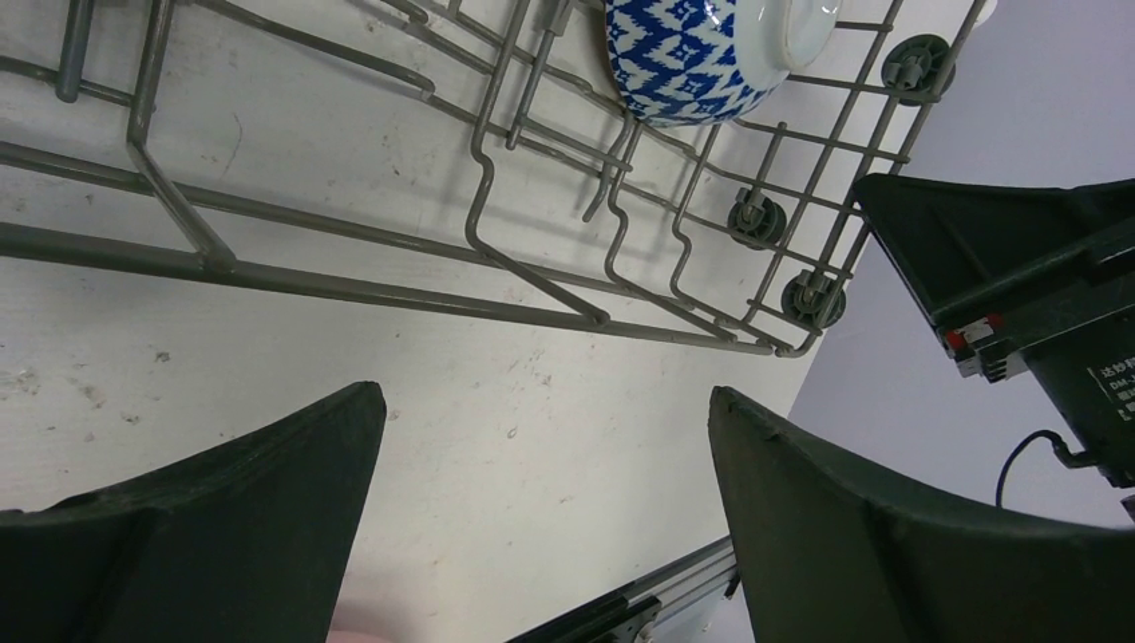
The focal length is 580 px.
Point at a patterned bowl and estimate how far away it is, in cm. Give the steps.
Pixel: (703, 54)
Edge pixels: (610, 62), (810, 62)
Size in the image = 810 - 610 = 200 px
Real size ~ 8.0 cm
Depth = focal length * real size / size in the image = 580 * 8.0 / 200 = 23.2 cm
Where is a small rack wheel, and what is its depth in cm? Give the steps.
Pixel: (802, 300)
Edge pixels: (783, 290), (845, 308)
Size in the image = sqrt((845 - 783)**2 + (308 - 290)**2) = 65 px
Real size ~ 3.2 cm
Depth = focal length * real size / size in the image = 580 * 3.2 / 65 = 28.6 cm
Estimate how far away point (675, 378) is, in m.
0.41
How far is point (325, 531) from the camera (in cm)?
11.3
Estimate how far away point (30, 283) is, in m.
0.15
